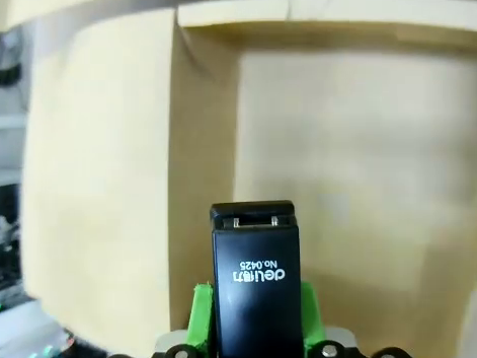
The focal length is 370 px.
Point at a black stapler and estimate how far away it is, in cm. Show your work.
Location: (254, 261)
Endpoints: (215, 321), (301, 318)
Size in the image = √((301 − 215)² + (321 − 318)²) = 86 px
Physical size ≈ 2.7 cm
Distance = focal length × physical size ÷ size in the image = 370 × 2.7 ÷ 86 = 11.6 cm
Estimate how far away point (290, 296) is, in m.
0.112
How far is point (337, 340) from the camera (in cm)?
11.5
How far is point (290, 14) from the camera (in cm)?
17.1
